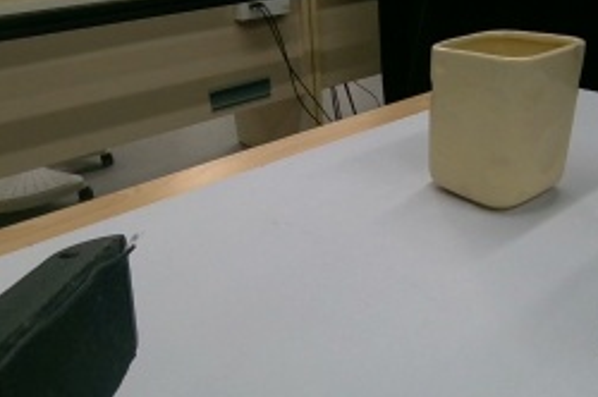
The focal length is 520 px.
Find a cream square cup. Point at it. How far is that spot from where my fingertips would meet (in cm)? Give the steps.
Where the fingertips would meet: pixel (358, 258), depth ≈ 11.4 cm
Cream square cup: pixel (505, 72), depth ≈ 32.2 cm
Ahead = object depth − fingertip depth = 32.2 − 11.4 = 20.8 cm
Right of the fingertips ≈ 10.9 cm
Down from the fingertips ≈ -10.2 cm
Straight-line distance = √(ahead² + right² + down²) = √(20.8² + 10.9² + (-10.2)²) = 25.6 cm
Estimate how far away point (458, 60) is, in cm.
34.3
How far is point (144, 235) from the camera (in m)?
0.381
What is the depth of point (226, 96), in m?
1.580
